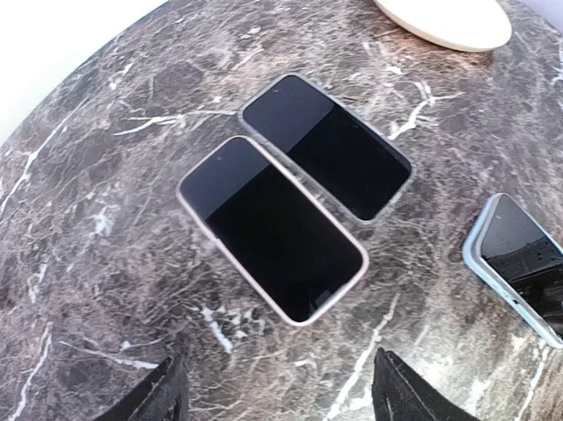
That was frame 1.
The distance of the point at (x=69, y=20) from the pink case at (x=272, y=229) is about 0.39 m.
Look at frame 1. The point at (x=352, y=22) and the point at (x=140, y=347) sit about 0.40 m from each other.
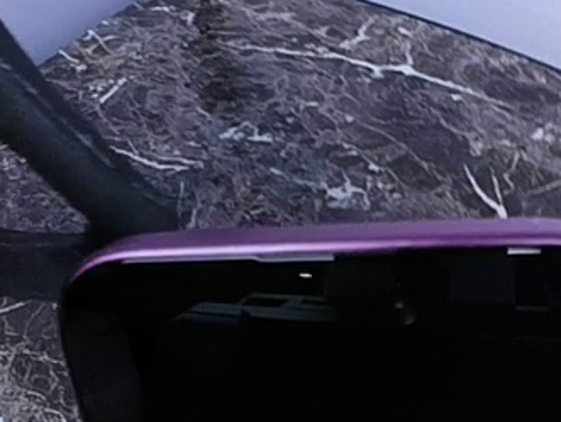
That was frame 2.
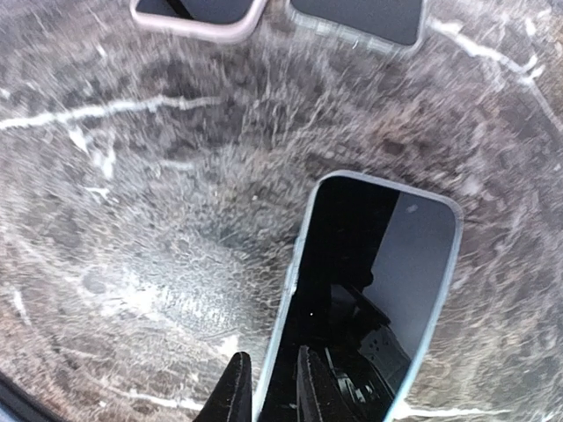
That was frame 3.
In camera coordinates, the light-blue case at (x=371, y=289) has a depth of 0.13 m.
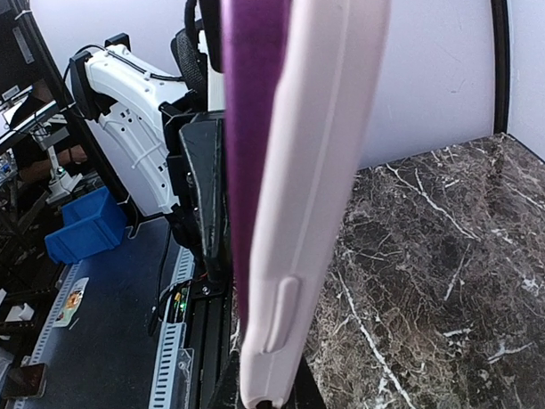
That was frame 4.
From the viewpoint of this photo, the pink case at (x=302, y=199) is 0.04 m away.
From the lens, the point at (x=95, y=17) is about 0.48 m away.
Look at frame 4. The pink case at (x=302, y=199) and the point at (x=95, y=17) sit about 0.68 m from each other.
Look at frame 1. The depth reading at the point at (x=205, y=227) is 0.22 m.
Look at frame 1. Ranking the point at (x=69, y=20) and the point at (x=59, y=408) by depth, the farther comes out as the point at (x=69, y=20).
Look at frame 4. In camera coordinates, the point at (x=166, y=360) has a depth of 0.42 m.
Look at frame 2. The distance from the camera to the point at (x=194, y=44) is 0.58 m.
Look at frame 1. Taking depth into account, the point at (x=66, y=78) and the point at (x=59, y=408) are 0.40 m apart.
